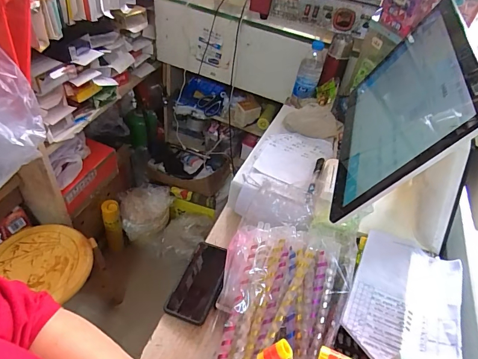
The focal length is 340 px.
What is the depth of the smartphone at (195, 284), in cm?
61.7
